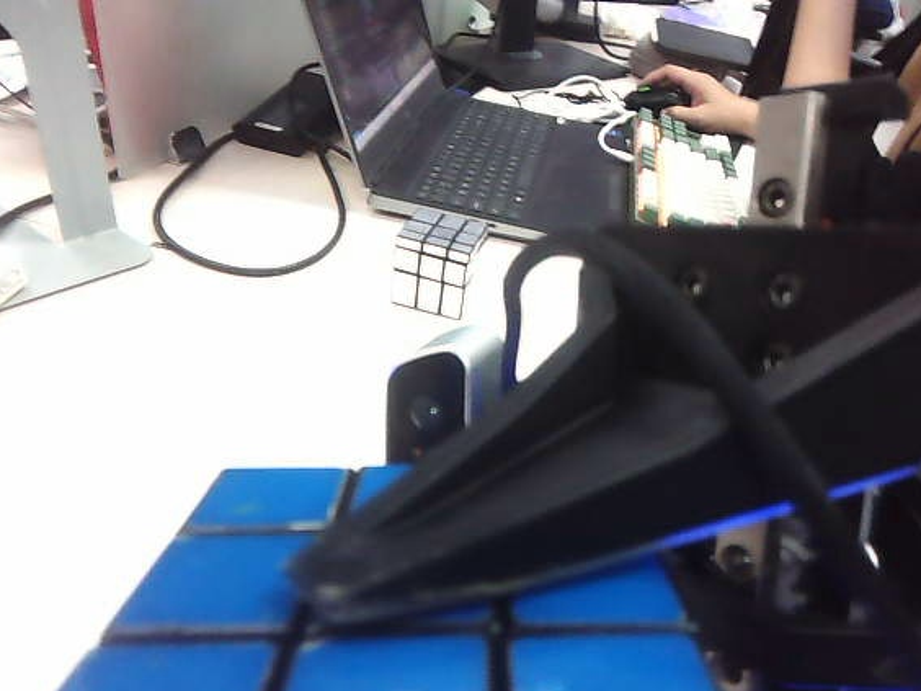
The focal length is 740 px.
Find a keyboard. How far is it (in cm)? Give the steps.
Location: (484, 170)
Edges: (441, 144), (534, 175)
Size in pixels = √((534 − 441)² + (175 − 144)²) = 98 px
Real size ≈ 10.9 cm
Distance from the camera = focal length × real size / size in pixels = 740 × 10.9 / 98 = 82.3 cm
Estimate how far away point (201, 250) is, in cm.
59.1
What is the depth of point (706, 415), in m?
0.090
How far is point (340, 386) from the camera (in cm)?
48.0
